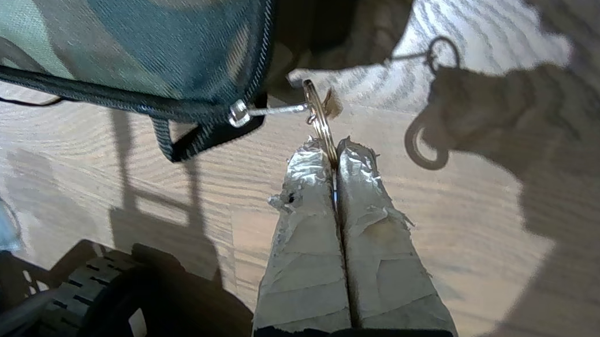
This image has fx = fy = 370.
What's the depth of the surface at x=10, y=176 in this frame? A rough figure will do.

0.54 m

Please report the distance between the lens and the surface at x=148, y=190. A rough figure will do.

0.43 m

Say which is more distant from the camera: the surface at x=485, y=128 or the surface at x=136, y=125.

the surface at x=136, y=125

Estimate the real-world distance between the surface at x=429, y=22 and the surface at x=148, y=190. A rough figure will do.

0.34 m

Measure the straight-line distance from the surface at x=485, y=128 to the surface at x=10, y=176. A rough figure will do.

0.62 m

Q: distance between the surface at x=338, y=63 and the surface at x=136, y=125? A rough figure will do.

0.23 m

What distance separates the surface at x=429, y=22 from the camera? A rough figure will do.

0.25 m

